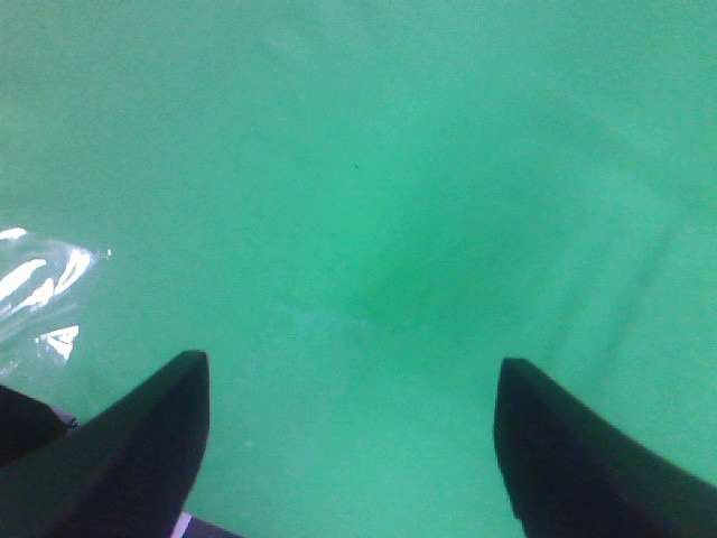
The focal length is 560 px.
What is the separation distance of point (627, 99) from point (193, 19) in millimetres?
244

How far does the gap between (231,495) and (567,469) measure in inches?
9.72

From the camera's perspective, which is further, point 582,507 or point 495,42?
point 495,42

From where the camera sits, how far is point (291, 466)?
299 millimetres

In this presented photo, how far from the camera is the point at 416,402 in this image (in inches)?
12.08

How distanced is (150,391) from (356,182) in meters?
0.22

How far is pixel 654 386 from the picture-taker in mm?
323

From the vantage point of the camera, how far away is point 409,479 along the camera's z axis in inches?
12.05

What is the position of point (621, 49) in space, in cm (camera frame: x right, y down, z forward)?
(14.9, -11.3, 32.2)

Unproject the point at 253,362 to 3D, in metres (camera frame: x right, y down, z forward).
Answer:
(-0.056, 0.061, 0.297)

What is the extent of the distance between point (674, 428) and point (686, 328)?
0.06 metres

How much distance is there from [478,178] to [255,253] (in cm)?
12.9

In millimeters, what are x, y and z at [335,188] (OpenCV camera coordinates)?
(-13, -32, 303)

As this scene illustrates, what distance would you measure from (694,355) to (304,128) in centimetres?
25.7

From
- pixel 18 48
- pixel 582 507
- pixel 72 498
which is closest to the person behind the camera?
pixel 72 498

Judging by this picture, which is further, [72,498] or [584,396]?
[584,396]

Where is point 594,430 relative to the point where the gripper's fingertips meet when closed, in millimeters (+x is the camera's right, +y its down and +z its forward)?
(37, -2, -30)

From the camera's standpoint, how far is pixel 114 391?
11.45 inches

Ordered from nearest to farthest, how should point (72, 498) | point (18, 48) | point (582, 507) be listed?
point (72, 498) < point (582, 507) < point (18, 48)

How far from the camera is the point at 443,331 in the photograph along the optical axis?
1.014 feet

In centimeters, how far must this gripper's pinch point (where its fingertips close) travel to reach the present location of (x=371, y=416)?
19.3

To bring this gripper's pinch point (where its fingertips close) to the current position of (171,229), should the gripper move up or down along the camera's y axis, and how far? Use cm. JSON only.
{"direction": "up", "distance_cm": 4.1}

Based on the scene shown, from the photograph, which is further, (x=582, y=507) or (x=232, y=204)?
(x=232, y=204)

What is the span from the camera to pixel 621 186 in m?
0.32

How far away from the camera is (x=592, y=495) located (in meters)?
0.08

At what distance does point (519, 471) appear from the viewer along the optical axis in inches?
4.27

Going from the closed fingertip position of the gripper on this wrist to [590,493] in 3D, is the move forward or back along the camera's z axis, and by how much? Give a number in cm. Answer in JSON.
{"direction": "back", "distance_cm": 3.7}
